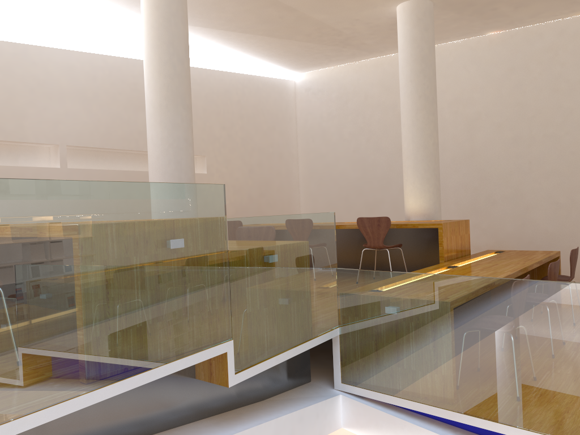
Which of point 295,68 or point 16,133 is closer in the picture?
point 16,133

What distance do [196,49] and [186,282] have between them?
5976mm

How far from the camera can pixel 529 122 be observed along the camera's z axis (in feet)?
22.0

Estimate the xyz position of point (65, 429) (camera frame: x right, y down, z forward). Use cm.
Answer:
(-89, 84, 199)

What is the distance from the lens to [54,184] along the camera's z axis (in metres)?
1.73

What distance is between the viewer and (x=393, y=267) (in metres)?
6.02

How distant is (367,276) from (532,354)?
103 cm

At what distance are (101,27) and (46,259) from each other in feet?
17.7

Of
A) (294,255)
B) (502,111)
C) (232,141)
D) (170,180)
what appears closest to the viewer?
(294,255)

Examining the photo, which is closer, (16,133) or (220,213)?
(220,213)

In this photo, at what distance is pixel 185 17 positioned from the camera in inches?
185

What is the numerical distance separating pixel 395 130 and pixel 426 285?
537 cm

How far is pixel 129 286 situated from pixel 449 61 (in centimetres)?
662

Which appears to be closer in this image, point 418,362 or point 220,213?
point 220,213

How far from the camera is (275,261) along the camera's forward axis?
2791mm

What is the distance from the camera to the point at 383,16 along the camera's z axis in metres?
6.32

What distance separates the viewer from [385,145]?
802cm

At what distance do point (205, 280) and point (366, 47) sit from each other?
6133 mm

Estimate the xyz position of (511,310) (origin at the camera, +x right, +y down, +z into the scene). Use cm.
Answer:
(114, 48, 259)

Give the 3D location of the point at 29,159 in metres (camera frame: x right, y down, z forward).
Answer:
(-2.91, -0.65, 5.61)

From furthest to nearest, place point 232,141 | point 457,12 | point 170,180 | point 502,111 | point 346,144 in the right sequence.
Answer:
point 346,144, point 232,141, point 502,111, point 457,12, point 170,180

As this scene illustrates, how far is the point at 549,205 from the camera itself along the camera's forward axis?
6.58 m

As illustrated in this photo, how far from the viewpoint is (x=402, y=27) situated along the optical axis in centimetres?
590
